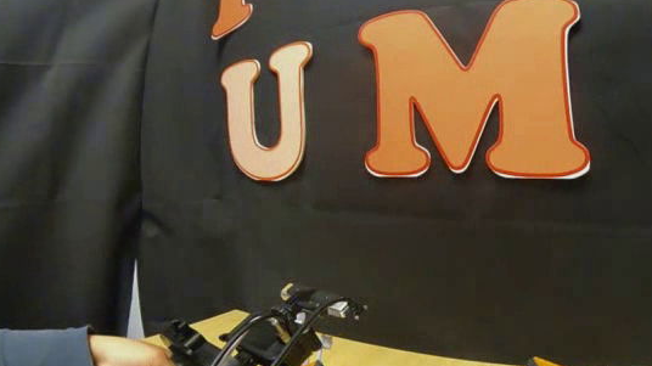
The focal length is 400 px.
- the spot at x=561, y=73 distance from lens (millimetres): 427
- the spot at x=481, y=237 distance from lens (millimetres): 537
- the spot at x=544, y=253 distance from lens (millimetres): 479
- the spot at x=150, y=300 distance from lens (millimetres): 1023
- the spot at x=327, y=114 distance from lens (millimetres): 683
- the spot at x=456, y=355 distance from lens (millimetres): 595
